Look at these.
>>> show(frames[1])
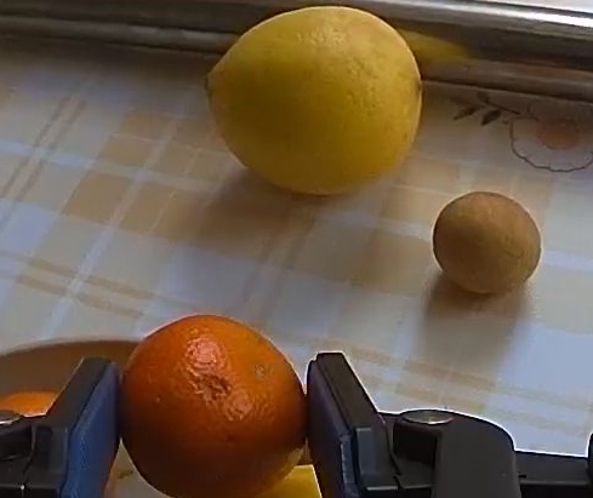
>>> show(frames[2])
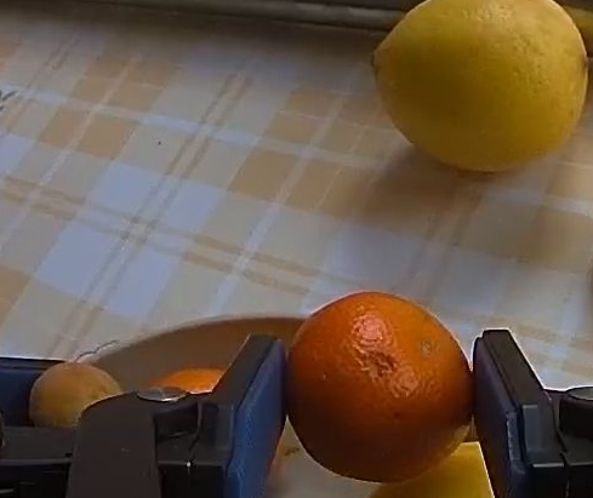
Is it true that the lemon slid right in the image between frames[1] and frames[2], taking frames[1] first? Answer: yes
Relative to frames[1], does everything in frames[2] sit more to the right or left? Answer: right
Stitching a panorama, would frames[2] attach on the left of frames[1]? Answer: yes
